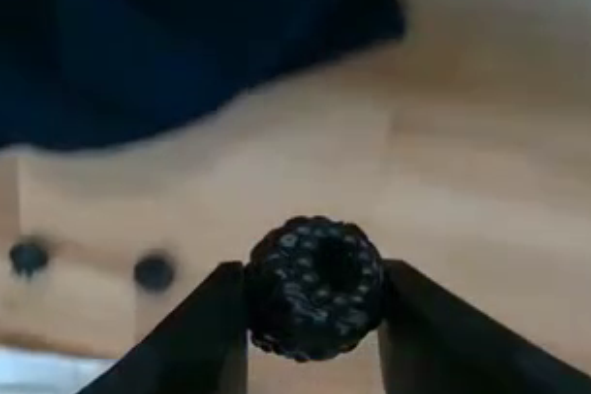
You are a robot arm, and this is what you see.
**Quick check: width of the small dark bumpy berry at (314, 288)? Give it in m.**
To fit around the small dark bumpy berry at (314, 288), the fingers should spread 0.021 m.

